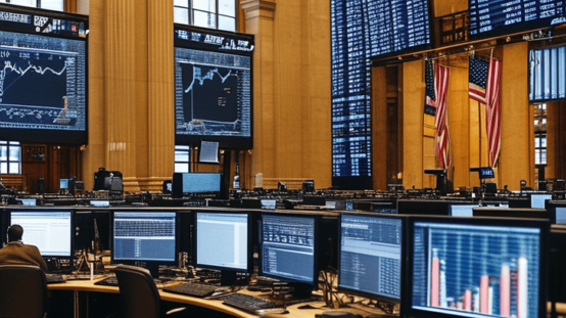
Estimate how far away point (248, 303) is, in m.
4.21
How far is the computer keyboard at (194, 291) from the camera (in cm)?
479.7
